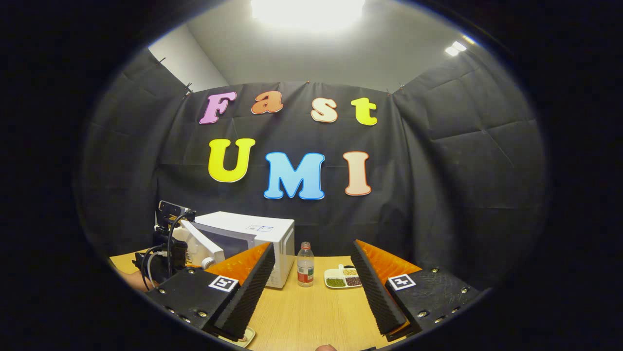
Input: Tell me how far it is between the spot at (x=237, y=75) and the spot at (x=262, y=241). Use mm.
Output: 3024 millimeters
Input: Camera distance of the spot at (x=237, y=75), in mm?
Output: 1983 millimeters
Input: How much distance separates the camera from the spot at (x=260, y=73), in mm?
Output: 1967 millimeters
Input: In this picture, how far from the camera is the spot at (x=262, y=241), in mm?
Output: 412 millimeters
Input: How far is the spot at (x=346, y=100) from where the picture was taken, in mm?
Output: 1032 millimeters
